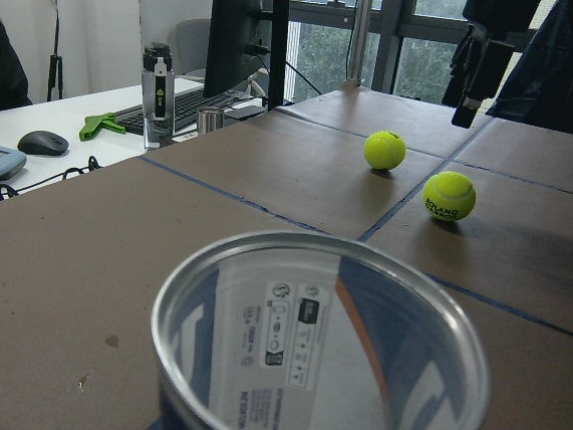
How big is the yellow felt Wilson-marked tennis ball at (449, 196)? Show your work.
Real size ≈ 6.6 cm
Opposite edges: (449, 171), (449, 220)
Size in pixels = 220 − 171 = 49 px
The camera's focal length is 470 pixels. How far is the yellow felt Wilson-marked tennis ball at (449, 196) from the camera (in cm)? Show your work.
Depth = focal length × real size / size in pixels = 470 × 6.6 / 49 = 63.3 cm
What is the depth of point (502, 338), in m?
0.435
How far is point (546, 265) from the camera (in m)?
0.555
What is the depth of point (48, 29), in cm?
254.0
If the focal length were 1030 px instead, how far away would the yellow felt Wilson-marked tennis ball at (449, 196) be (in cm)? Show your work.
Depth = focal length × real size / size in pixels = 1030 × 6.6 / 49 = 138.7 cm
